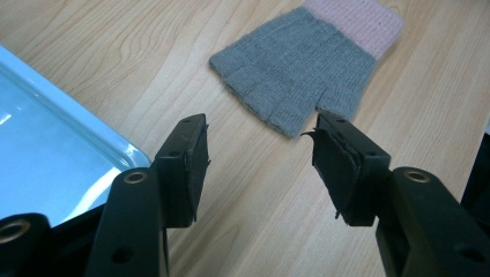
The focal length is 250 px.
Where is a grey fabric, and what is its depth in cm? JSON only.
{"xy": [292, 68], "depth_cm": 20.9}
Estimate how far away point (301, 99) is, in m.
0.199
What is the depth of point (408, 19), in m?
0.246
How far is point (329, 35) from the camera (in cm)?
22.7
